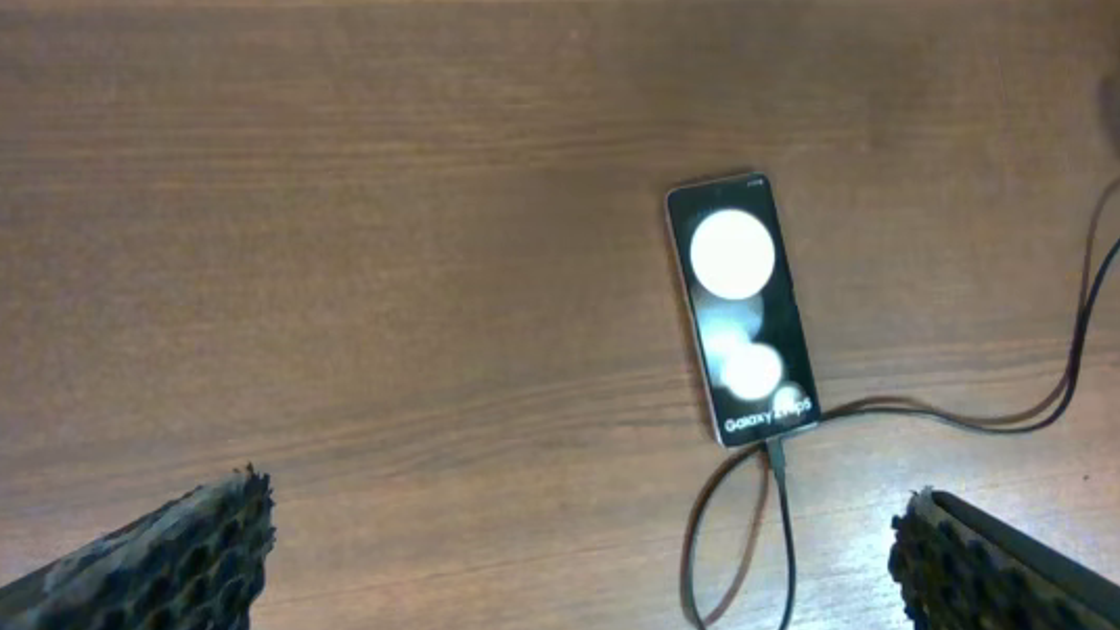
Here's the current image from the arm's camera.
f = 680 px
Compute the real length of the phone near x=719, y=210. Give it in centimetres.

That's around 16.5 cm.

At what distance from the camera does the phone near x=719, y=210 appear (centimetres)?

Roughly 42.8 cm.

